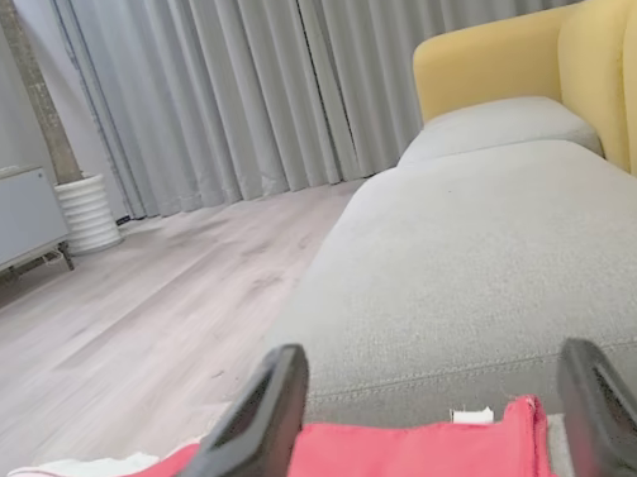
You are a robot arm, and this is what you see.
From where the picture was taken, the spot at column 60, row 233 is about 3.02 meters away.
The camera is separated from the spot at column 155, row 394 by 1.48 meters.
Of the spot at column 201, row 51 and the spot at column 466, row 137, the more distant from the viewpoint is the spot at column 201, row 51.
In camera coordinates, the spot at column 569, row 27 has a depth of 2.16 meters.
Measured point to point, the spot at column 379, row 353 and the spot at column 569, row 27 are 1.99 meters apart.
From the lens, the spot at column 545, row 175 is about 1.02 meters away.
